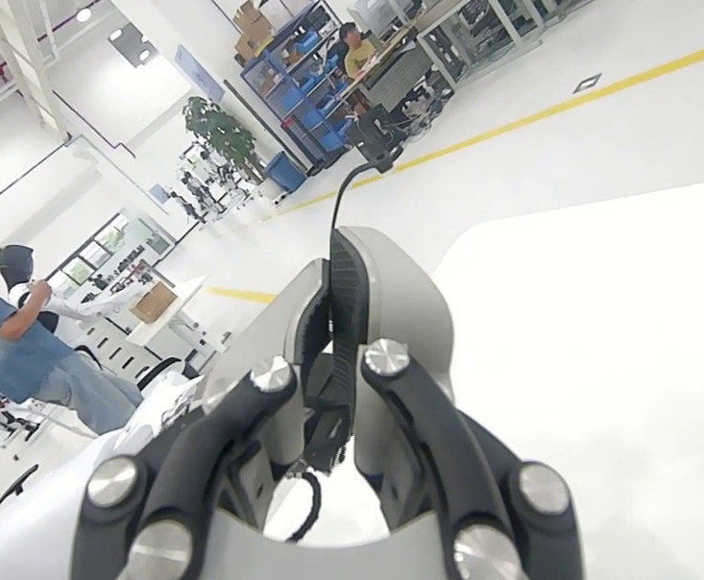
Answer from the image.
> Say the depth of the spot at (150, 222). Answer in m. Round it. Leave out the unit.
6.2
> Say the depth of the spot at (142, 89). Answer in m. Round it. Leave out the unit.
6.1
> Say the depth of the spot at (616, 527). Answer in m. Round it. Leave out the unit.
0.3
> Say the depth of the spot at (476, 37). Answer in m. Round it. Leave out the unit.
3.8
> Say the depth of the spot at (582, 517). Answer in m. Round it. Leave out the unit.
0.3
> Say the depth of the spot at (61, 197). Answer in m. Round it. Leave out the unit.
5.8
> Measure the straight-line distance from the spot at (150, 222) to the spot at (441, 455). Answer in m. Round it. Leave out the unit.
7.0
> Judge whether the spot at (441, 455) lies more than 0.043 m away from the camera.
yes
